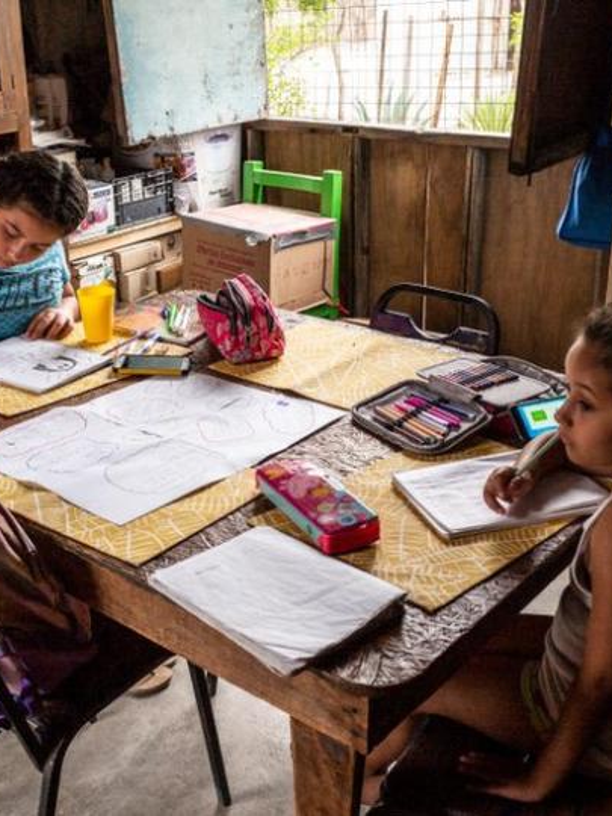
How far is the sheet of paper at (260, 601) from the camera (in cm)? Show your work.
Edge pixels: (150, 576), (403, 596)
True span ≈ 32.4 cm
Span in the image = √((403 − 150)² + (596 − 576)²) = 254 px
Focal length ≈ 960 px
Distance from the camera = focal length × true span / span in the image = 960 × 32.4 / 254 = 122.5 cm
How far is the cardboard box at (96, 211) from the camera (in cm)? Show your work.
Edge pixels: (99, 180), (85, 240)
True span ≈ 22.6 cm
Span in the image = √((99 − 85)² + (240 − 180)²) = 62 px
Distance from the camera = focal length × true span / span in the image = 960 × 22.6 / 62 = 349.9 cm
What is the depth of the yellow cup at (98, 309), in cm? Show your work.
Edge pixels: (96, 283), (96, 346)
True span ≈ 14.2 cm
Span in the image = 346 − 283 = 63 px
Distance from the camera = focal length × true span / span in the image = 960 × 14.2 / 63 = 216.4 cm
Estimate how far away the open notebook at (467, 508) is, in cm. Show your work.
Edge pixels: (416, 513), (597, 481)
True span ≈ 27.9 cm
Span in the image = √((597 − 416)² + (513 − 481)²) = 184 px
Distance from the camera = focal length × true span / span in the image = 960 × 27.9 / 184 = 145.6 cm
